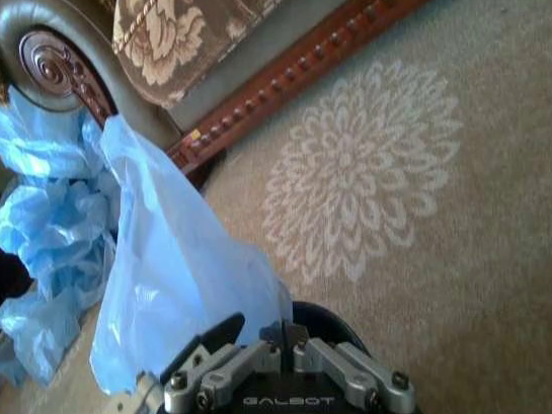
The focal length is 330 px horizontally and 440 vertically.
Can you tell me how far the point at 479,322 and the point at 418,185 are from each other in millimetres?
209

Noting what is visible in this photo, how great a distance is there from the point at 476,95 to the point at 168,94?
62.1 cm

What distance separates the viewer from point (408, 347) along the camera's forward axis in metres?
0.48

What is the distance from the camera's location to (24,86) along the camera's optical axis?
81.0 centimetres

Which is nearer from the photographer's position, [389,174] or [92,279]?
[389,174]

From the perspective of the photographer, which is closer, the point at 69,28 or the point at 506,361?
the point at 506,361

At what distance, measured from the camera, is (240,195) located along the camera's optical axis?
3.001 ft

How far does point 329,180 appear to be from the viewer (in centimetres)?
73.6

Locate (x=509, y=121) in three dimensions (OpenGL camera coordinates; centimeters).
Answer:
(37.7, 10.2, -55.2)

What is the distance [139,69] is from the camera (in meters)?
0.71

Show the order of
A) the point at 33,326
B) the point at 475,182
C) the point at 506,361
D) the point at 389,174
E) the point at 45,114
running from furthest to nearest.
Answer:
the point at 45,114
the point at 33,326
the point at 389,174
the point at 475,182
the point at 506,361

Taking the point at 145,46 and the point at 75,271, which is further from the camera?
the point at 75,271

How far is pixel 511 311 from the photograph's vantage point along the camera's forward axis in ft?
1.42

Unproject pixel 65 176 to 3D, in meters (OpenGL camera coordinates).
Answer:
(-0.789, 0.085, -1.189)

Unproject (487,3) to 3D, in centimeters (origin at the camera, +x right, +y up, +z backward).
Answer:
(42.1, 30.4, -68.8)

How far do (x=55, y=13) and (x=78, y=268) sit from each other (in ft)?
2.17

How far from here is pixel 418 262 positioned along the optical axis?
21.06 inches

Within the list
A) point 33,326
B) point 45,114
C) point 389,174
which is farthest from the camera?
point 45,114

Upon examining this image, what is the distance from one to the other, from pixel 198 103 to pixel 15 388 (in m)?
1.14

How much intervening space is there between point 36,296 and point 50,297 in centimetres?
8.3

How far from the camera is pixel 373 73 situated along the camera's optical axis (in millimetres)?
804

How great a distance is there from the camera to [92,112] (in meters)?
0.86

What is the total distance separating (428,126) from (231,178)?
54.6 centimetres
